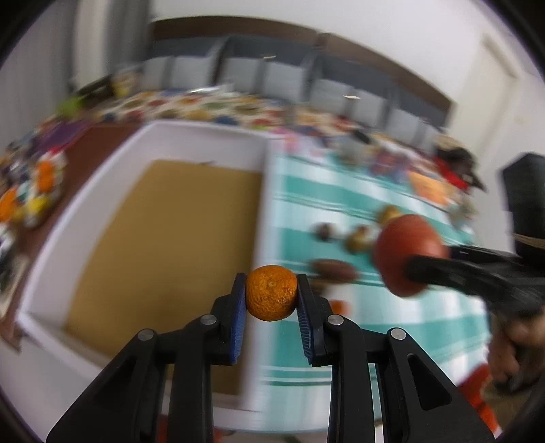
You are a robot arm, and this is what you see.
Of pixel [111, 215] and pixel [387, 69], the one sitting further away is pixel [387, 69].
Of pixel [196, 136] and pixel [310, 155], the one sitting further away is pixel [310, 155].
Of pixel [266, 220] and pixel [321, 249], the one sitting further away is pixel [321, 249].
